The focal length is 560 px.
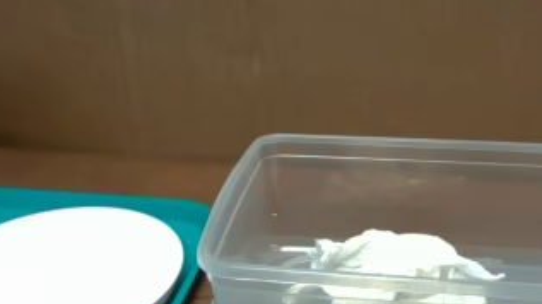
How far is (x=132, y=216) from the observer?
48.6cm

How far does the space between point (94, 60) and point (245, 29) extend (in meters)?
0.18

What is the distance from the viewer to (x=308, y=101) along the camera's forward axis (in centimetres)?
60.9

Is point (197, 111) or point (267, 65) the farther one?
point (197, 111)

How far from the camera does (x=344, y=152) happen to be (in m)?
0.42

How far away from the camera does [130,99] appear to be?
25.84 inches

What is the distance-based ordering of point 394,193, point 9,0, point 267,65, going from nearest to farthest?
1. point 394,193
2. point 267,65
3. point 9,0

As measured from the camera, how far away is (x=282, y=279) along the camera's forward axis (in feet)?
0.87

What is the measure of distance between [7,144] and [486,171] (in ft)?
1.91

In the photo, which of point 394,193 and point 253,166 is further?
point 394,193

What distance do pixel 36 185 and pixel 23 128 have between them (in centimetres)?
12.5

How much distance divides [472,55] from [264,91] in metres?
0.22

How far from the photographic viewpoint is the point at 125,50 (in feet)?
2.08

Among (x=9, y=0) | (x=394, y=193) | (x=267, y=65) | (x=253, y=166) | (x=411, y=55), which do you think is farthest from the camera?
(x=9, y=0)

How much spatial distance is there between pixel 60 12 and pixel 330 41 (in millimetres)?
298

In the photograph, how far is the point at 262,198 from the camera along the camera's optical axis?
40.8cm

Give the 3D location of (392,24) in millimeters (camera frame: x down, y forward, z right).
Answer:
(-127, 558, 123)

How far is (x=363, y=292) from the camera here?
10.32 inches

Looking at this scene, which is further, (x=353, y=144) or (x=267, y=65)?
(x=267, y=65)

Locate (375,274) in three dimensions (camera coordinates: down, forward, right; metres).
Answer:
(0.058, 0.258, 0.050)

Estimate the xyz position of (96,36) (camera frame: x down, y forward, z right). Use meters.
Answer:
(-0.126, 0.635, -0.190)

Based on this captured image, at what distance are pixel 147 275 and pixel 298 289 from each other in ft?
0.62

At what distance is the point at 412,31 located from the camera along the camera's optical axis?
0.56 m
